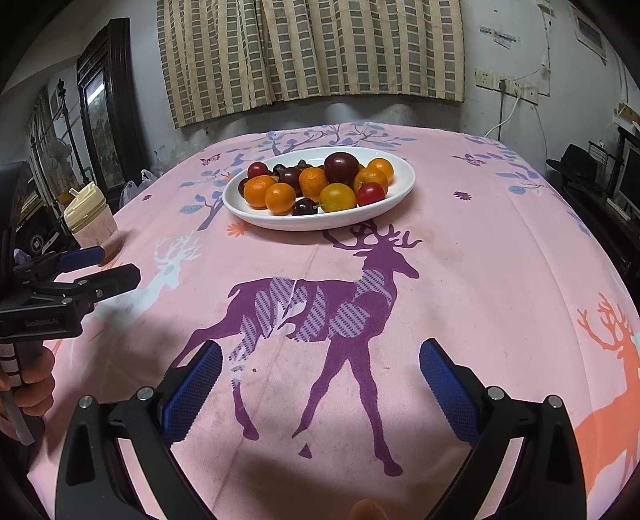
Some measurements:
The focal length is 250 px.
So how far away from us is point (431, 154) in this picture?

16.5 in.

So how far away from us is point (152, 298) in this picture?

8.5 in.

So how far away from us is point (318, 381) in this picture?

5.7 in.

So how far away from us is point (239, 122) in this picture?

40.9 in.

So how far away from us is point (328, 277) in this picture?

8.2 in.

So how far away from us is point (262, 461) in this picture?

4.2 in.

